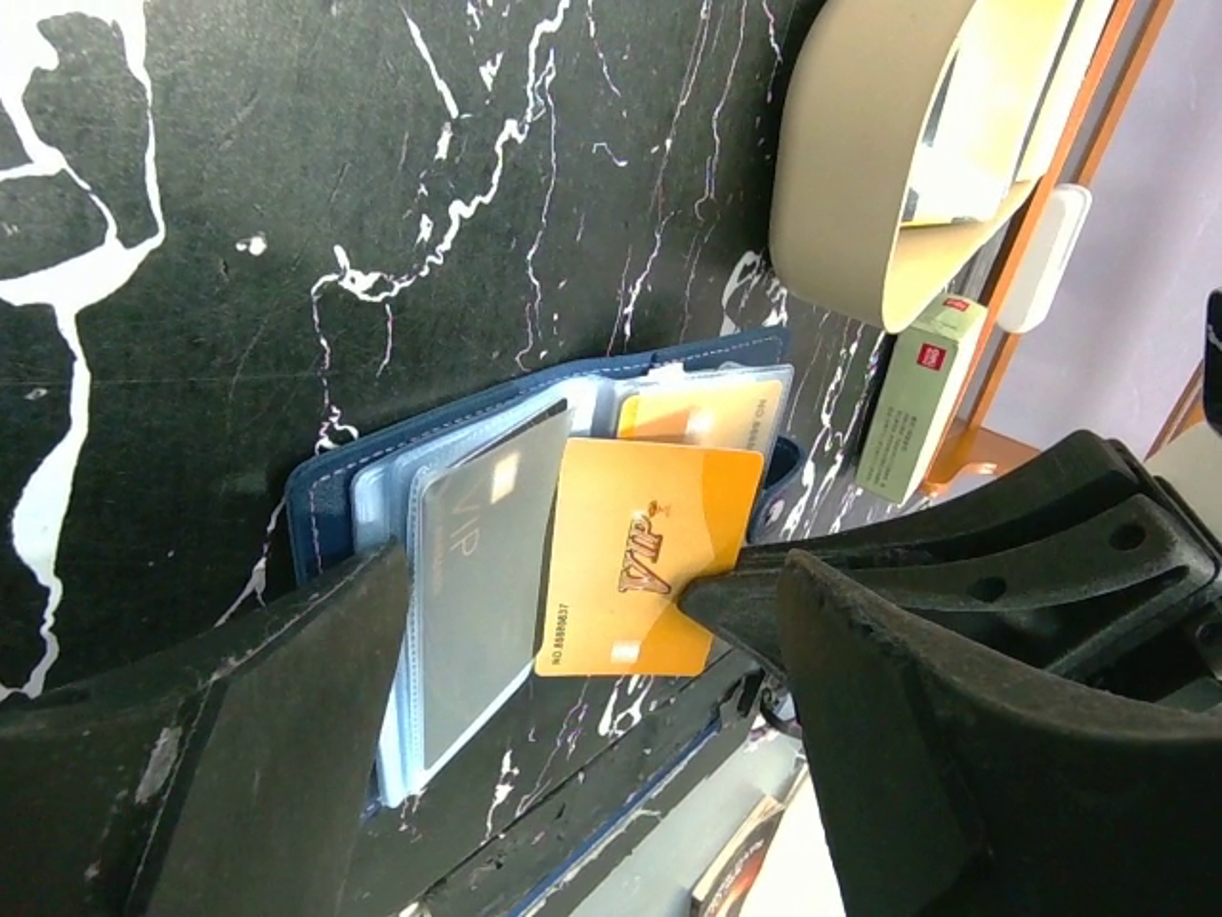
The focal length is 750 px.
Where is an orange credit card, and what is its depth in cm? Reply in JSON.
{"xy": [652, 514], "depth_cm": 20.3}
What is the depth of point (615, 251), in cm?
18.0
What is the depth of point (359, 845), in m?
0.202
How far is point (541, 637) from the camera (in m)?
0.218
